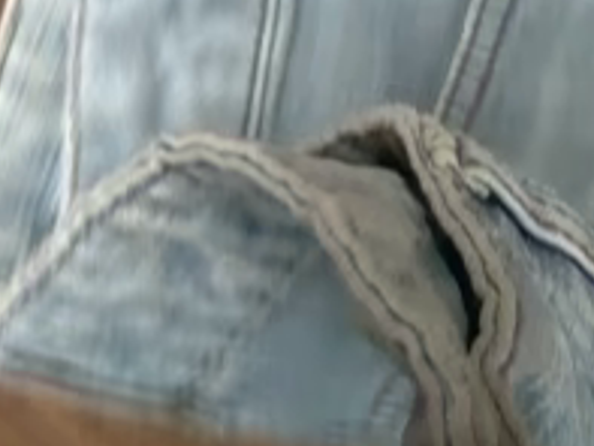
The depth at pixel [405, 58] is 8.7 in.
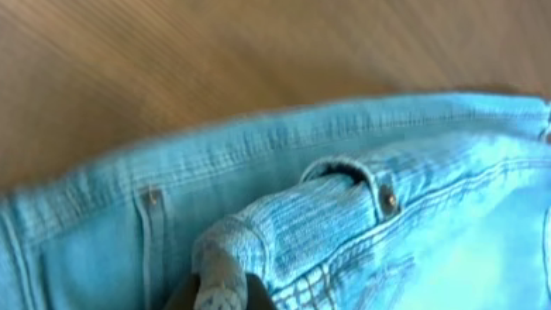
The depth at pixel [340, 131] is 10.0 in.
